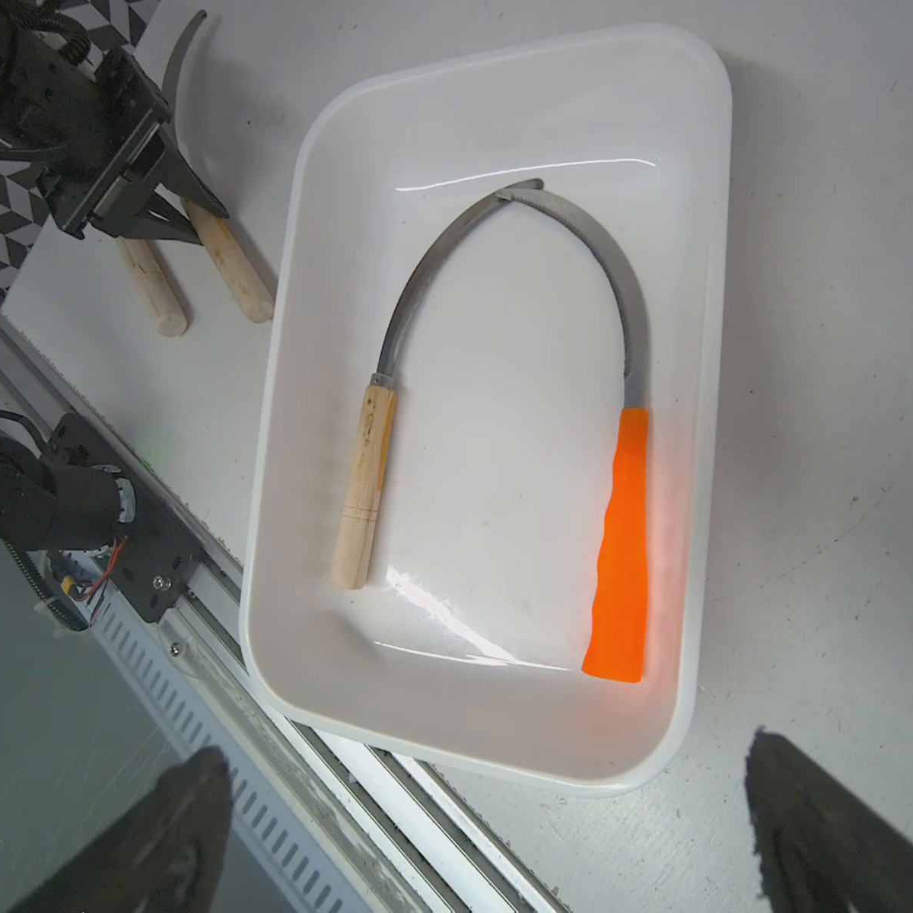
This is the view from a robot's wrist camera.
Input: Find a wooden handle and give the pixel.
Output: <362, 491>
Input: Point to the white storage box, then give the depth in cm.
Output: <287, 316>, 30.7 cm
